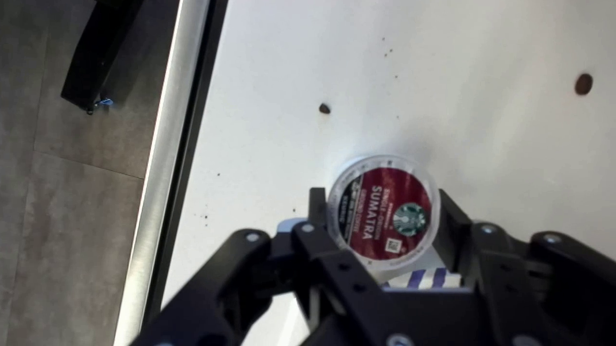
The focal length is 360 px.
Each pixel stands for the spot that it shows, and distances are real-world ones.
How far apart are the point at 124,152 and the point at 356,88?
1043 millimetres

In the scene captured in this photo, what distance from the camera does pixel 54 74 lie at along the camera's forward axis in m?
1.015

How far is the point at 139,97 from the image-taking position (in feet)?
3.358

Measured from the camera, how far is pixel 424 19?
17.6 cm

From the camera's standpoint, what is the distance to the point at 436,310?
89 mm

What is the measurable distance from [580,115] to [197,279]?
0.203 m

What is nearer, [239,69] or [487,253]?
[487,253]

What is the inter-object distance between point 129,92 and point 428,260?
3.427 feet

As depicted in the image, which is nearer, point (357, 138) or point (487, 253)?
point (487, 253)

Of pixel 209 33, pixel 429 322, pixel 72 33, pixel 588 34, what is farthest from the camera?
pixel 72 33

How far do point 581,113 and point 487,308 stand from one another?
159 millimetres

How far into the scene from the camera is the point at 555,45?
179 mm

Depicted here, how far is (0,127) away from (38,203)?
0.793 feet

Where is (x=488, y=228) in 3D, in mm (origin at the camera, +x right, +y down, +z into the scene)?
(64, 20, 125)

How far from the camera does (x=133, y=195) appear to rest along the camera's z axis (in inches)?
42.70

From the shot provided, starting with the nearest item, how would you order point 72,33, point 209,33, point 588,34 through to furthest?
point 588,34, point 209,33, point 72,33

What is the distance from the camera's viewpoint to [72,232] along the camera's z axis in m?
1.112

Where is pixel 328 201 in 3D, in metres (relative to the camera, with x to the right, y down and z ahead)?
(0.008, 0.012, 0.149)

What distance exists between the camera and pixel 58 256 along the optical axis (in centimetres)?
113.0

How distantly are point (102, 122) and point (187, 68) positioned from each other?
968 mm

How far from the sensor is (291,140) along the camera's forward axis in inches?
7.39

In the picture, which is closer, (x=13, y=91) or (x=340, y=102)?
(x=340, y=102)

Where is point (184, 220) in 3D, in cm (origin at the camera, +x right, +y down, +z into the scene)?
(-6.8, 2.7, 19.7)
